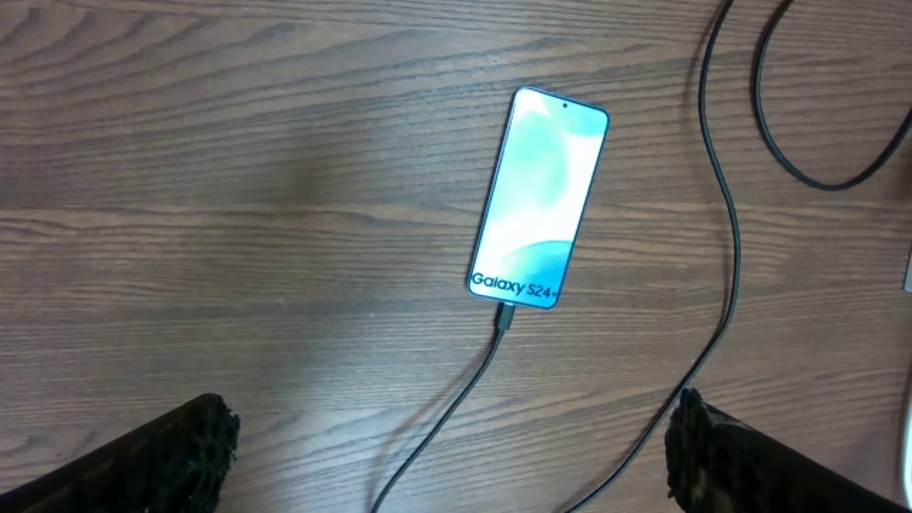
1. How far laterally do the gripper fingers have to travel to be aligned with the phone at (556, 134)?
Right: 73 millimeters
2. How far to go forward till I'm level with the phone at (556, 134)?
275 millimeters
